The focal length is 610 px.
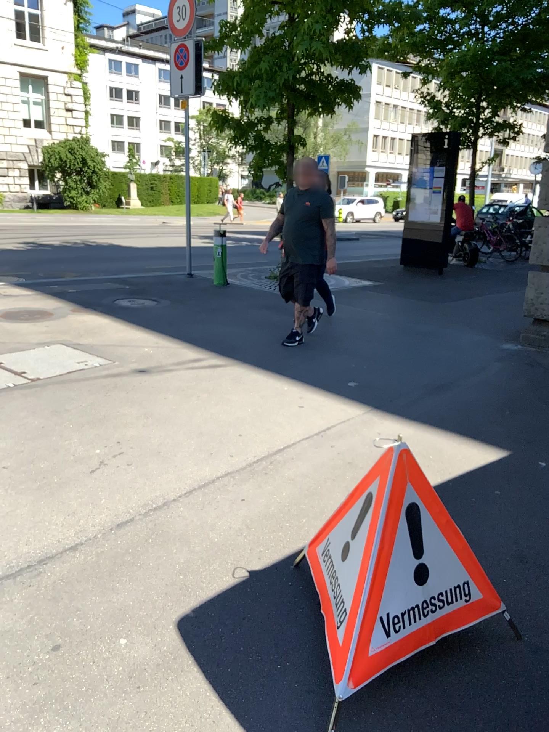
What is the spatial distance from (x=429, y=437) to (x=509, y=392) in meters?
1.27

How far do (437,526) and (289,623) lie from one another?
608mm

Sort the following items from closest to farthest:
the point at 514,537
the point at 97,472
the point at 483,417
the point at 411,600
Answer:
the point at 411,600
the point at 514,537
the point at 97,472
the point at 483,417

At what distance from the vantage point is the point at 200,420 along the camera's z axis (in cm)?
370

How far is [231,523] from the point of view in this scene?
261 cm

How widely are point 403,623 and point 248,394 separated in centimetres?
255

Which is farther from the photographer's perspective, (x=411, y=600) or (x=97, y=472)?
(x=97, y=472)

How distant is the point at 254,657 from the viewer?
1.89 m

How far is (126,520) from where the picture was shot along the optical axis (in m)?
2.58

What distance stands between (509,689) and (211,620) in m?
0.93

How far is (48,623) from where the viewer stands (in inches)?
78.0

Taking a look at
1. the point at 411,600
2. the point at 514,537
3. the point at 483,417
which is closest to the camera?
the point at 411,600

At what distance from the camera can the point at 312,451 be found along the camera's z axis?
3.36 metres

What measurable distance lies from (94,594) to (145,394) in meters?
2.07

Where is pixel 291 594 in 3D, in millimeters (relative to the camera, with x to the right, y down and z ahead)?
(56, 815, 2164)

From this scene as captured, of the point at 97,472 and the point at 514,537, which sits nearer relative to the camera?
the point at 514,537

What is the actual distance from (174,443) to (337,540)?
163 cm

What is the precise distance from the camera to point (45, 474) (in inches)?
116

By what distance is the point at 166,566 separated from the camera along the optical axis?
7.55 ft

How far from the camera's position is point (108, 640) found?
1.92 metres

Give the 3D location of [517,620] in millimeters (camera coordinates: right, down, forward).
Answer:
(839, 890, 2125)

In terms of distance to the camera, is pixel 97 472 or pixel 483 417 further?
pixel 483 417

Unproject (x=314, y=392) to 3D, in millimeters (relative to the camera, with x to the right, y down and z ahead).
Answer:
(276, 198, 4355)
